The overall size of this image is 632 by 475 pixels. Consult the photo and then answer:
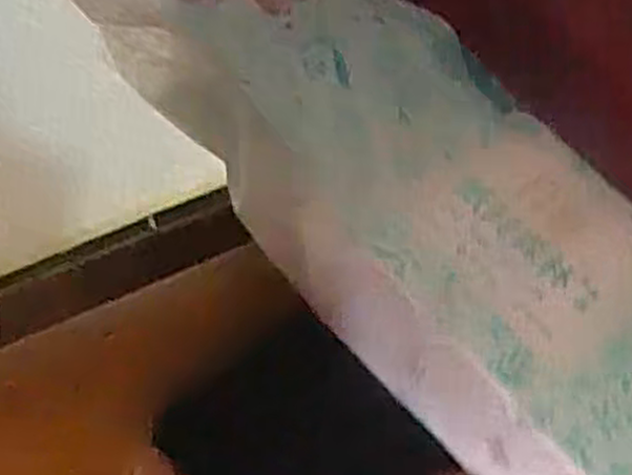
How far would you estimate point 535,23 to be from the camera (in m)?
0.673

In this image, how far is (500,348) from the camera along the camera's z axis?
17.67 inches

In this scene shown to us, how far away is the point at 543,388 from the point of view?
445 mm

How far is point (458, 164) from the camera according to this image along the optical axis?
20.98 inches

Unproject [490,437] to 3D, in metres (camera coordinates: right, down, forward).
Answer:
(0.102, 0.117, 0.469)

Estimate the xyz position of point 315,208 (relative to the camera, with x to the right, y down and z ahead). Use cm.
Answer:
(0.2, -1.6, 49.7)

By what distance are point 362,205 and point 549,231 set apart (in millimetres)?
115

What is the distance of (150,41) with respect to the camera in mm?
587

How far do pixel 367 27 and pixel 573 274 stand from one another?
22.1cm

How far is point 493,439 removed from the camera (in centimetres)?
47.0

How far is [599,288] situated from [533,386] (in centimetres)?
8.0

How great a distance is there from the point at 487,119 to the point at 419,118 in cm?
5.3

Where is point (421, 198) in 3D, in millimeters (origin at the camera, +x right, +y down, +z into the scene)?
(65, -24, 510)

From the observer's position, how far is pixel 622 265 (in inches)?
19.07

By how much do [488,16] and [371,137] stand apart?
249 mm

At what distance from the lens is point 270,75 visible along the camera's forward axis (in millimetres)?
529

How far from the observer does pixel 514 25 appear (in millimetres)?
696
